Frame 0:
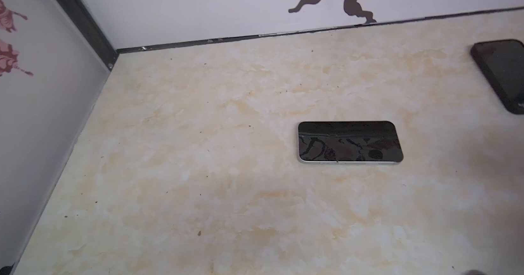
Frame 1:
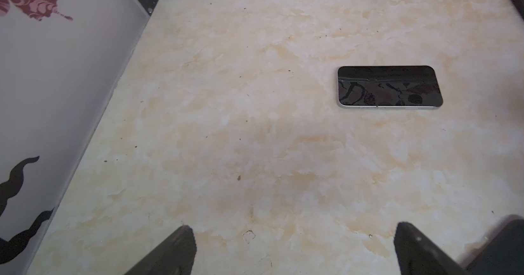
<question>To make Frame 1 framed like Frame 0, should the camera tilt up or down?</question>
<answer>Up.</answer>
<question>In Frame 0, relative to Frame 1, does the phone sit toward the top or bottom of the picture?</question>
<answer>Bottom.</answer>
